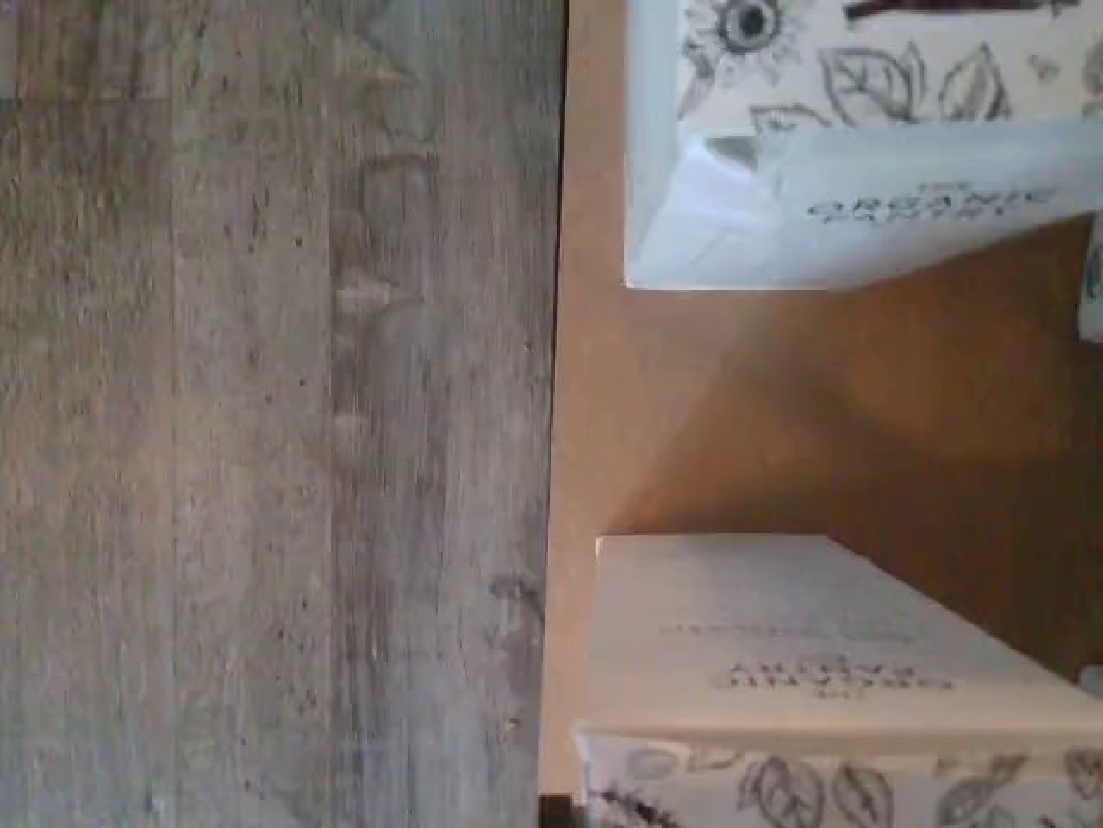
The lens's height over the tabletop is 30.0 cm.
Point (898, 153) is 18.2 cm above the tabletop.
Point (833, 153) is 18.3 cm above the tabletop.
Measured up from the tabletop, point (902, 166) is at 17.9 cm.
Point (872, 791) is 19.3 cm above the tabletop.
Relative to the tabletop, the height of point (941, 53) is 18.8 cm.
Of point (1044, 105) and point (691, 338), point (1044, 105) is higher.
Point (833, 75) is 18.7 cm above the tabletop.
